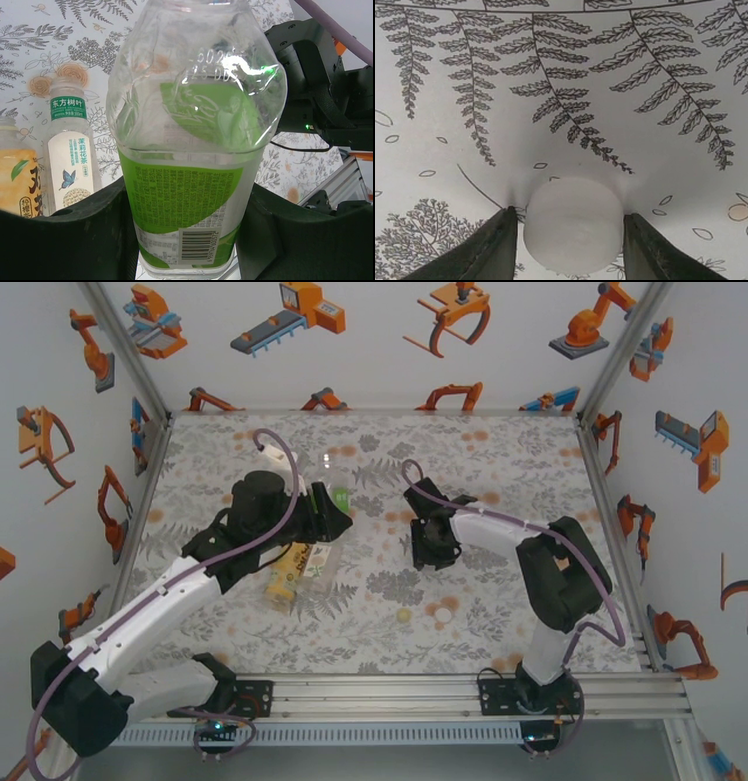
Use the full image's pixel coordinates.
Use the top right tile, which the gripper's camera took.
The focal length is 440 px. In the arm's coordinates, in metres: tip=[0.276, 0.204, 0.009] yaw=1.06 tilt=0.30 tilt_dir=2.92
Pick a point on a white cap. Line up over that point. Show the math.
White cap: pixel (572, 233)
Spot straight below the gripper: (568, 220)
Error right in the picture ~ 0.003 m
Error up in the picture ~ 0.004 m
Picture right, in the arm's axes = (cos(yaw), sin(yaw)) = (cos(1.06), sin(1.06)) = (0.489, 0.872)
Picture up, in the arm's axes = (-sin(yaw), cos(yaw)) = (-0.872, 0.489)
Move = error right * picture right + error up * picture up = 0.003 * (0.489, 0.872) + 0.004 * (-0.872, 0.489) = (-0.002, 0.005) m
Target = tip + move = (0.276, 0.204) + (-0.002, 0.005) = (0.274, 0.209) m
Length of the move = sqrt((-0.002)**2 + 0.005**2) = 0.005 m
Lined up before the move (within 0.02 m)? 0.005 < 0.02, so yes
